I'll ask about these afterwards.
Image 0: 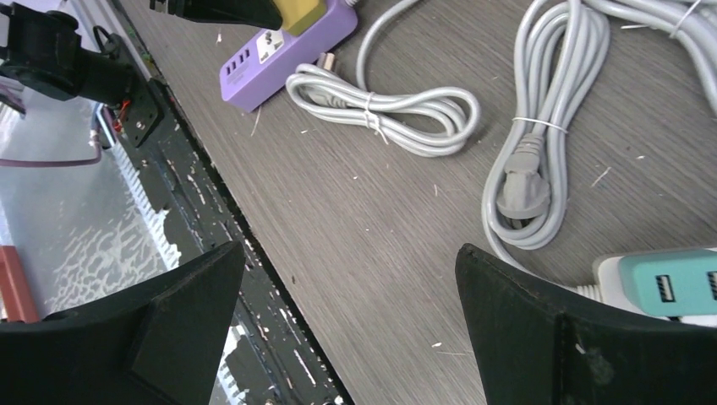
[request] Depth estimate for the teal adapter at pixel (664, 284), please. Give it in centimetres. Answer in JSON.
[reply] {"result_cm": 16.7}
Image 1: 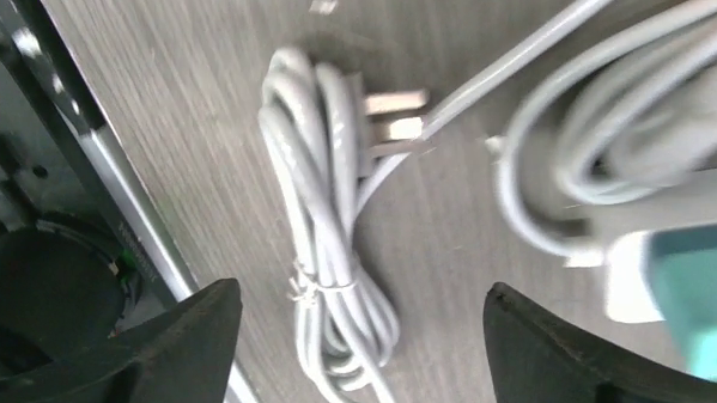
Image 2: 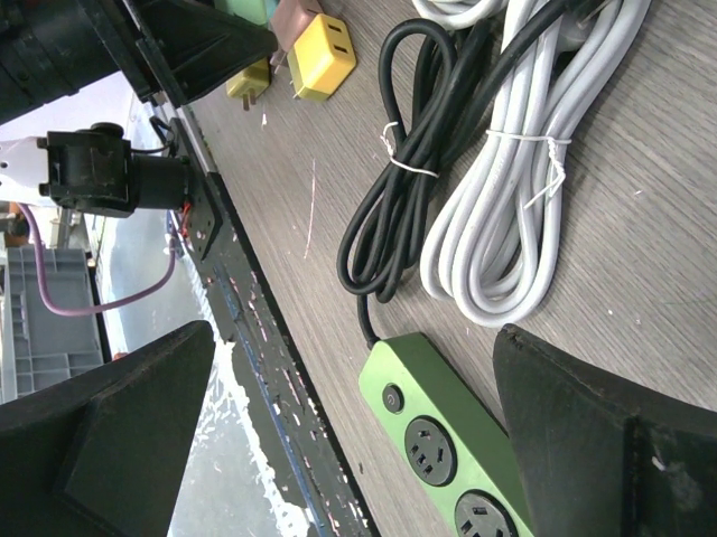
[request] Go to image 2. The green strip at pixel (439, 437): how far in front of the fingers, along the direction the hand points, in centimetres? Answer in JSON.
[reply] {"result_cm": 1.1}
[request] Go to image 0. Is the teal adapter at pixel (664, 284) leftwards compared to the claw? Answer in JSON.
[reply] {"result": false}
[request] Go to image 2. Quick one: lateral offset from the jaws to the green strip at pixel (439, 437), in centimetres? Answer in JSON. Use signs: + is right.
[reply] {"right_cm": 4.4}
